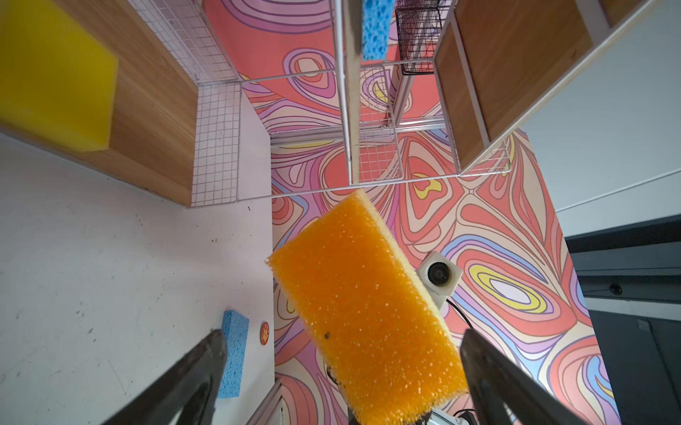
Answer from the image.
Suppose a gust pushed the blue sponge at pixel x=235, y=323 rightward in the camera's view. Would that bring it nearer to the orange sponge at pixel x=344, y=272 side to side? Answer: yes
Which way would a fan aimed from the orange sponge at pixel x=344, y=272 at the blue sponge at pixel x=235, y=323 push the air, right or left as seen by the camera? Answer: left
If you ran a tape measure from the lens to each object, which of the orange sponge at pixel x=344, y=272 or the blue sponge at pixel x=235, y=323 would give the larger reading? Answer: the blue sponge
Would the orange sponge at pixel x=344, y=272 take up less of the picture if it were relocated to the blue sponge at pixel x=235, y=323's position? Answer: yes
